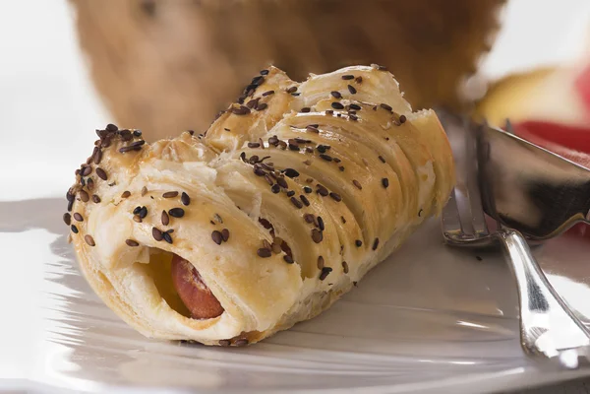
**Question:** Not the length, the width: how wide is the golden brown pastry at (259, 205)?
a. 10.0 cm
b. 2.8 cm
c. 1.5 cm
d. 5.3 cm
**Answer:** d

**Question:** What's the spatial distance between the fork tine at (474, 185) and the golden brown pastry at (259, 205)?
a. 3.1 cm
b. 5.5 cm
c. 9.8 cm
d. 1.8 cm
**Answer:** c

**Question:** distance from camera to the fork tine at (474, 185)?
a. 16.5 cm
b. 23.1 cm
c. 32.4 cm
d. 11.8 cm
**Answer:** c

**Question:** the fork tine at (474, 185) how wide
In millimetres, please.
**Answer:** 4 mm.

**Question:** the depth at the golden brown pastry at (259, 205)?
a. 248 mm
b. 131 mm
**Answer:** a

